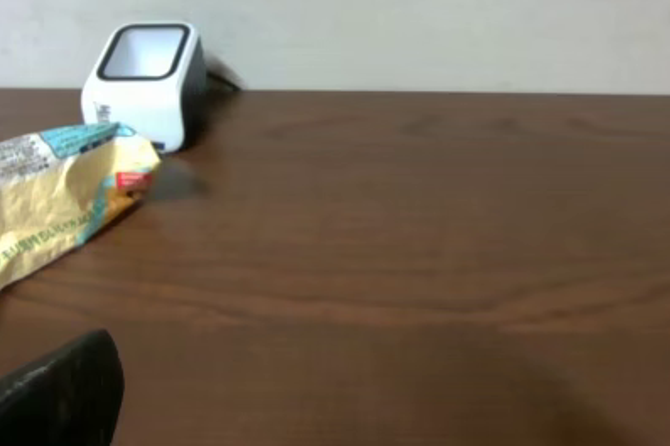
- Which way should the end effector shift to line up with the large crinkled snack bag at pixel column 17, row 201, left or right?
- Left
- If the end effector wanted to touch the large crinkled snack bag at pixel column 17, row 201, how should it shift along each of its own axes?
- 0.239 m left, then 0.087 m down, then 0.234 m forward
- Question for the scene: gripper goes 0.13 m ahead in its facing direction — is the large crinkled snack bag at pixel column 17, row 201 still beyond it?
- Yes
